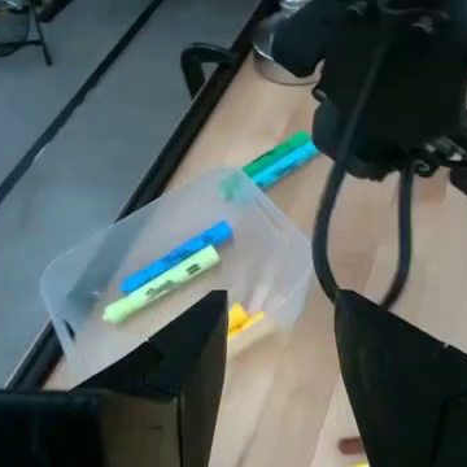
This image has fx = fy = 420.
Scanning the photo from top to bottom, which of the green marker at pixel (118, 311) or the blue marker at pixel (215, 235) would you reach last? the green marker
Tearing strips off a print of this image starting at its top, which of the green marker at pixel (118, 311) or the blue marker at pixel (215, 235) is torn away first? the blue marker
Without any mirroring error, which side of the gripper does the green marker at pixel (118, 311) show up on in the camera image, left or right? left
Suppose the image is mirrored across its vertical midline. Is the green marker at pixel (118, 311) then right or left of centre? right
